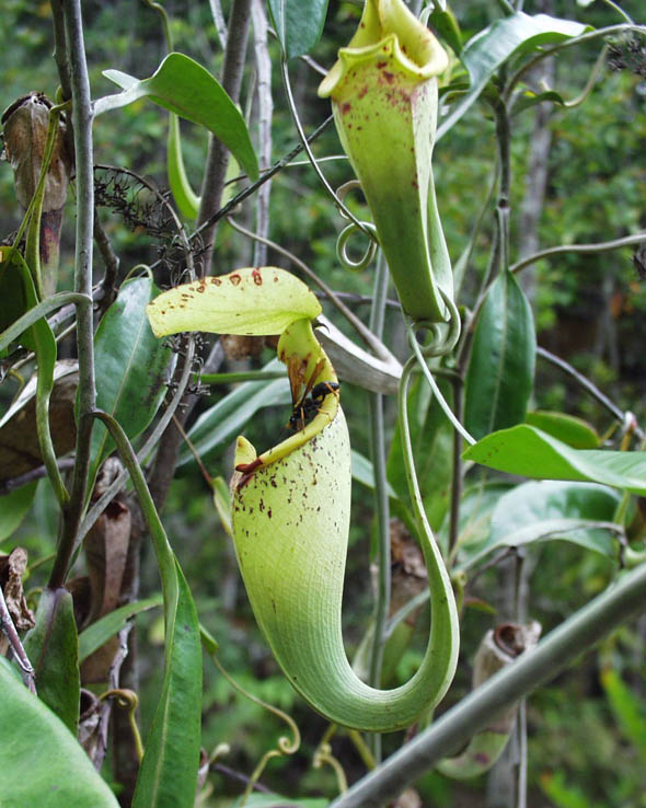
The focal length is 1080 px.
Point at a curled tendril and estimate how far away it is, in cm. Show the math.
Pixel: (436, 349)
Edge pixels: (440, 289), (468, 442)
Size in pixels = sqrt((468 - 440)^2 + (442 - 289)^2) = 156 px
True size: about 5.3 cm
Distance from the camera = focal length * true size / size in pixels = 1080 * 5.3 / 156 = 36.7 cm
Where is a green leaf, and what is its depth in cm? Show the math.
Pixel: (128, 367)
Edge pixels: (93, 476), (139, 279)
Size in pixels = sqrt((139 - 93)^2 + (476 - 279)^2) = 202 px
True size: about 7.6 cm
Distance from the camera = focal length * true size / size in pixels = 1080 * 7.6 / 202 = 40.6 cm
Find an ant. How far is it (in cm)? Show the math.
Pixel: (310, 404)
Edge pixels: (288, 428), (331, 382)
Size in pixels = sqrt((331 - 288)^2 + (428 - 382)^2) = 63 px
True size: about 2.2 cm
Distance from the camera = focal length * true size / size in pixels = 1080 * 2.2 / 63 = 37.7 cm
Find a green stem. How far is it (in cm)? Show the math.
Pixel: (378, 494)
Edge pixels: (378, 757), (382, 253)
Size in pixels = sqrt((382 - 378)^2 + (757 - 253)^2) = 504 px
True size: about 22.1 cm
Distance from the camera = focal length * true size / size in pixels = 1080 * 22.1 / 504 = 47.4 cm
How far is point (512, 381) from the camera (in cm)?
49.7
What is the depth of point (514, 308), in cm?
50.4
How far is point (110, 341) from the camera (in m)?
0.406
